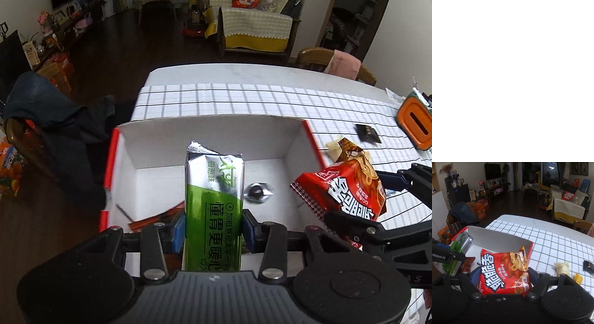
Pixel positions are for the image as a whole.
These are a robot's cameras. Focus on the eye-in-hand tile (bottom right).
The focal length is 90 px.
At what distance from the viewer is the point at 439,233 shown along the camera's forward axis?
133.8cm

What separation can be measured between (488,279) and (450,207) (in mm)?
2352

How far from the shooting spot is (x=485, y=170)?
8.083ft

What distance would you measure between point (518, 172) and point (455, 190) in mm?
3578

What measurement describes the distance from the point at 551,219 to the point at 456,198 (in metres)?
2.188

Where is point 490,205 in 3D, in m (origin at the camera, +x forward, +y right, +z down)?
(2.643, -0.680, -1.151)

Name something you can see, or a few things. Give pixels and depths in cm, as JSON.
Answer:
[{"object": "checked tablecloth", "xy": [562, 246], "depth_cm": 41.0}, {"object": "red snack bag", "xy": [505, 271], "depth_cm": 12.6}]

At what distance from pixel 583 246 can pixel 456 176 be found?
2.644 metres

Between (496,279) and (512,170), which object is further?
(512,170)

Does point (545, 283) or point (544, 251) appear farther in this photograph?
point (544, 251)

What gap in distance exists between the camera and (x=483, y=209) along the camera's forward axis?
2.031 meters

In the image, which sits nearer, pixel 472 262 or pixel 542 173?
pixel 472 262

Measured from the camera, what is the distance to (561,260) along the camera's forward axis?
1.151 feet

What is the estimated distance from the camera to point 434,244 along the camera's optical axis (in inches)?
3.94

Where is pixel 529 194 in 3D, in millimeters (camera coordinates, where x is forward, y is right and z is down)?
(3567, 753, -2078)

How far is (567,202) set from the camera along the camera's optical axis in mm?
1478

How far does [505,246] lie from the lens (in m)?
0.341

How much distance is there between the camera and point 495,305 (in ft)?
0.149
